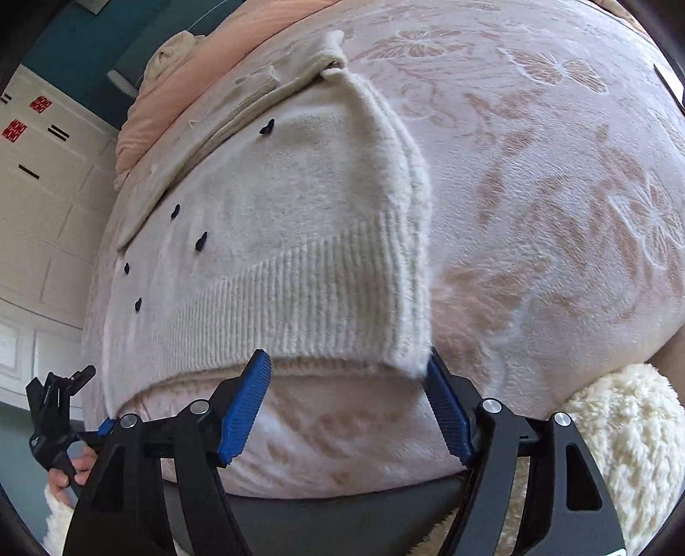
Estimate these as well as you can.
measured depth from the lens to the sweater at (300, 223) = 15.6 cm
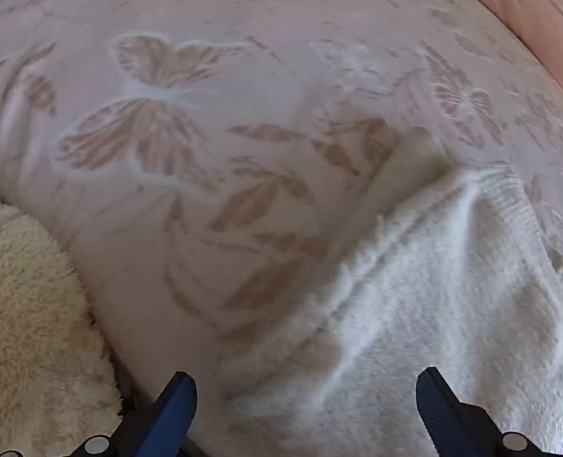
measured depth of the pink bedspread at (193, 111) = 18.3 cm
